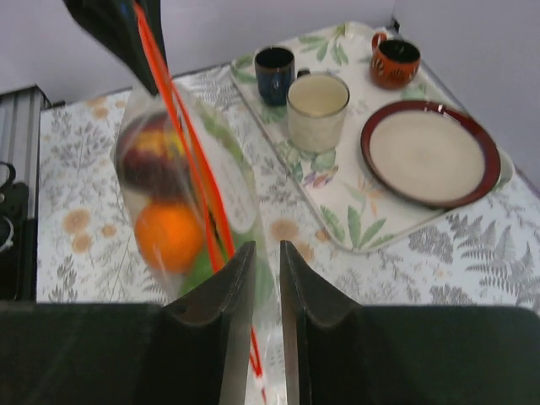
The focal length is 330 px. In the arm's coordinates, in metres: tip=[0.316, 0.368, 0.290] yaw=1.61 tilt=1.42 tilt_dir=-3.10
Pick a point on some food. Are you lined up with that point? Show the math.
Food: at (170, 234)
Spot straight below the gripper: (275, 346)
Offset right in the picture ≈ -0.070 m
Offset up in the picture ≈ 0.042 m
Picture right, in the arm's axes = (cos(yaw), sin(yaw)) = (cos(1.61), sin(1.61)) = (-0.039, 0.999)
Picture up, in the arm's axes = (-sin(yaw), cos(yaw)) = (-0.999, -0.039)
Move = offset right * picture right + offset up * picture up = -0.070 * (-0.039, 0.999) + 0.042 * (-0.999, -0.039) = (-0.039, -0.072) m
New position = tip + move = (0.316, 0.368) + (-0.039, -0.072) = (0.277, 0.296) m
Distance to move = sqrt((-0.039)^2 + (-0.072)^2) = 0.082 m
Lined up (within 0.02 m)? 0.082 >= 0.02, so no
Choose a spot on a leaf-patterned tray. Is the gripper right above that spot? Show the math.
Leaf-patterned tray: at (364, 217)
Spot straight below the gripper: (275, 346)
Offset right in the picture ≈ 0.127 m
Offset up in the picture ≈ 0.168 m
Picture right, in the arm's axes = (cos(yaw), sin(yaw)) = (cos(1.61), sin(1.61)) = (-0.039, 0.999)
Picture up, in the arm's axes = (-sin(yaw), cos(yaw)) = (-0.999, -0.039)
Move = offset right * picture right + offset up * picture up = 0.127 * (-0.039, 0.999) + 0.168 * (-0.999, -0.039) = (-0.173, 0.120) m
New position = tip + move = (0.316, 0.368) + (-0.173, 0.120) = (0.143, 0.488) m
Distance to move = sqrt((-0.173)^2 + 0.120^2) = 0.211 m
Lined up (within 0.02 m)? 0.211 >= 0.02, so no
